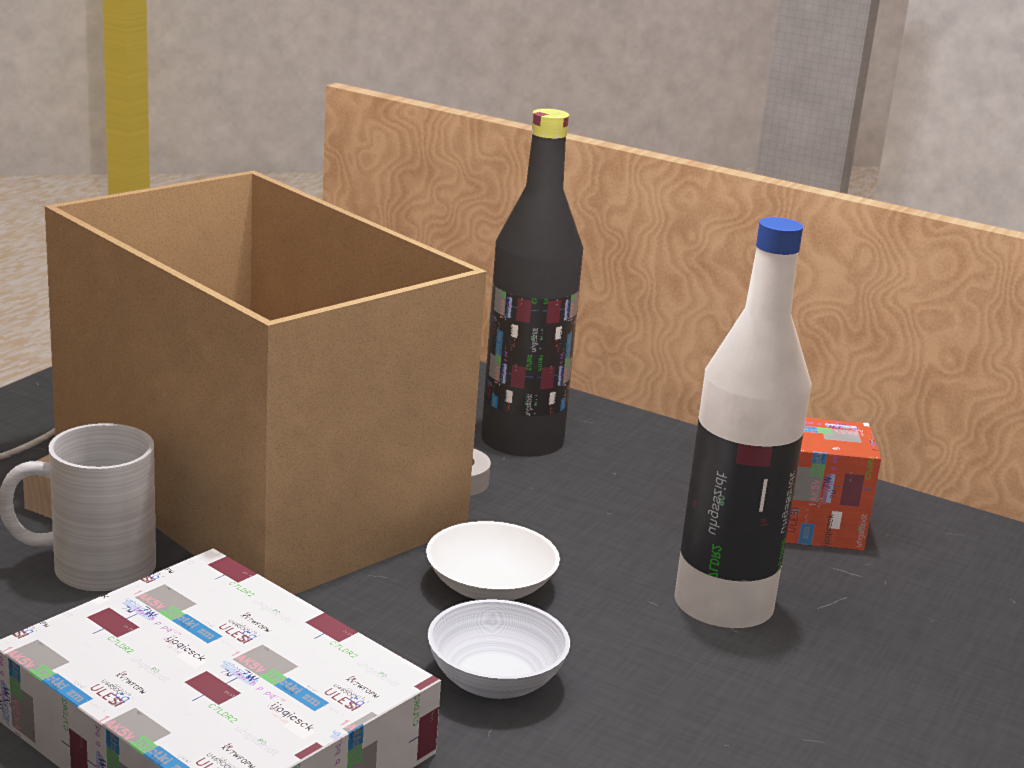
Of point (822, 221) and the bottle at (747, 448), which lies nearer to the camera?
=> The bottle at (747, 448).
How distant is the mug at (94, 506) from point (269, 324) in cm?
=> Approx. 19.4 cm.
Check: the mug at (94, 506) nearer than 200 cm to camera? Return a boolean.
=> True
If I'm looking through this camera, how far away is the bowl at (498, 647) in cm?
=> Approx. 110.4 cm.
Which one is farther, camera-wise: point (322, 166) or point (388, 669)?
=> Point (322, 166).
